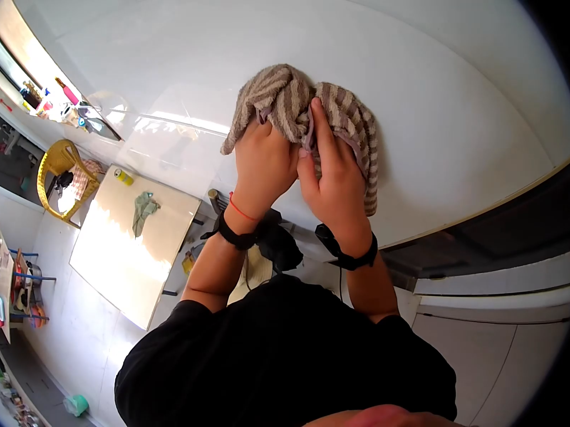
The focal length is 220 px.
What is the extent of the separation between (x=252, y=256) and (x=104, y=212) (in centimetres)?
98.7

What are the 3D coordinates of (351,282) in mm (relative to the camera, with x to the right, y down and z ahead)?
(124, 126, 376)

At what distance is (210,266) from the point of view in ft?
1.13

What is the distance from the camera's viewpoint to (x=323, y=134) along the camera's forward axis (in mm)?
224

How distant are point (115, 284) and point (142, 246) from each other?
0.32 metres

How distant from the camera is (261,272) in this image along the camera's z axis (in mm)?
1074

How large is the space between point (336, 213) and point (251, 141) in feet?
0.44

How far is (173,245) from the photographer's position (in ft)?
3.36

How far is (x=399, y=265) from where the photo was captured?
1.42 metres

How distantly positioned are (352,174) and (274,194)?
106 mm

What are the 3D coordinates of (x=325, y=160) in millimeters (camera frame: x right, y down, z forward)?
(46, -59, 239)

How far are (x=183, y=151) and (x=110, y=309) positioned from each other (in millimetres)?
1505

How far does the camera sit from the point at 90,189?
120.0 cm

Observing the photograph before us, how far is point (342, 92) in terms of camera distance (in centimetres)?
21.1

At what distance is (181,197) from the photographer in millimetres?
1091

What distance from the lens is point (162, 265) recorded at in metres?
0.98

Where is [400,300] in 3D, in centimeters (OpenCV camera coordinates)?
(94.9, 68.9, 147.9)

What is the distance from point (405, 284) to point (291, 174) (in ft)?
5.51
